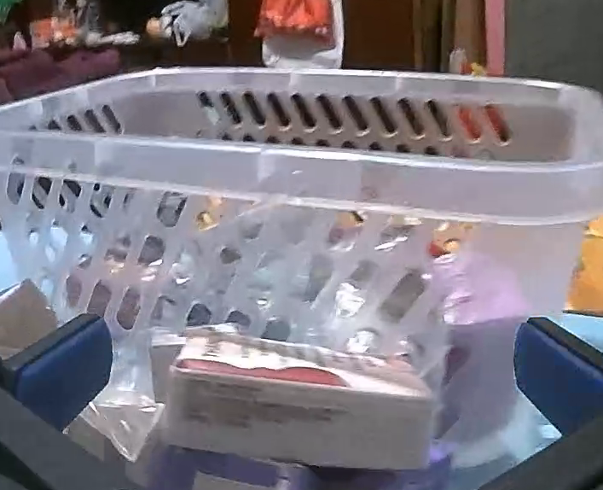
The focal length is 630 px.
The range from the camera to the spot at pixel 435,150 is 35.4 cm.
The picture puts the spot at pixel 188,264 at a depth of 23.5 cm.
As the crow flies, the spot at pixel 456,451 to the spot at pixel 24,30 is 329.2 cm.
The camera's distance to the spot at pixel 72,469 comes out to 6.8 cm.
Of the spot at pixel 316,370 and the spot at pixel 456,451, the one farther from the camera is the spot at pixel 456,451.
